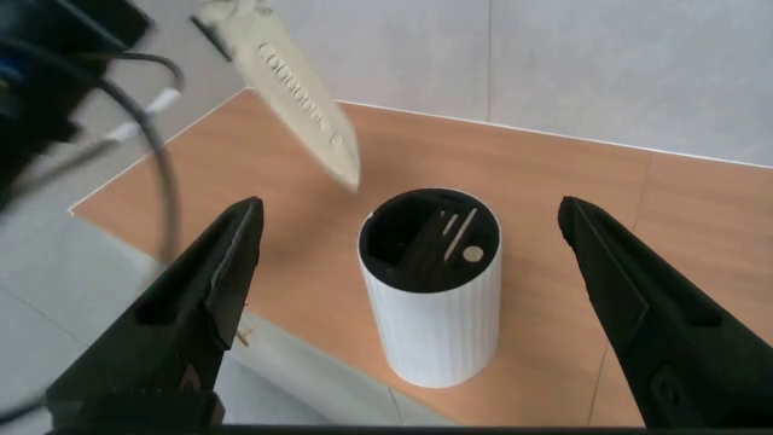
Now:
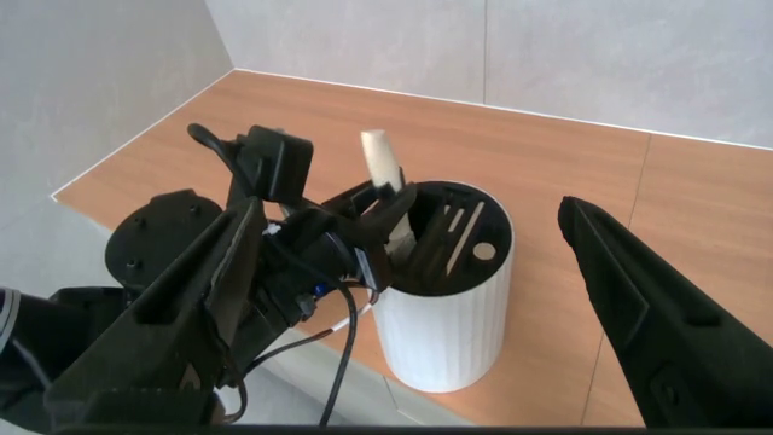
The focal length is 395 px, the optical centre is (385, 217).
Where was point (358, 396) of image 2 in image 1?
[363, 409]
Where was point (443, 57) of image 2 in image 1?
[449, 77]
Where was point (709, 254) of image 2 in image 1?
[710, 270]
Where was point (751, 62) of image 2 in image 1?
[747, 83]
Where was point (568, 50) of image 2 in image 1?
[569, 70]
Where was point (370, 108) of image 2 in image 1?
[377, 125]
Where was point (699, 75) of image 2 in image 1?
[698, 95]
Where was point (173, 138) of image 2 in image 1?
[186, 153]
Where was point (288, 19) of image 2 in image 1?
[299, 40]
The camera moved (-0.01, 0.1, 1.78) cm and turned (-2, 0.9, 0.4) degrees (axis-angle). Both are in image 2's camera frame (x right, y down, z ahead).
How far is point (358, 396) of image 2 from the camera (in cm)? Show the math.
In image 1: (363, 409)
Lens distortion: small
Corrected for the turn = (363, 409) rotated by (2, -0.9, -0.4) degrees = (358, 393)
Shift in y = 393 - 396 = -3 px, too small to triangulate
Estimated depth ≈ 66.2 cm
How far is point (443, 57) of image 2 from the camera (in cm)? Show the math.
In image 1: (449, 77)
Lens distortion: small
Corrected for the turn = (449, 77) rotated by (2, -0.9, -0.4) degrees = (442, 61)
Shift in y = 61 - 57 = 4 px, too small to triangulate
Estimated depth ≈ 79.0 cm
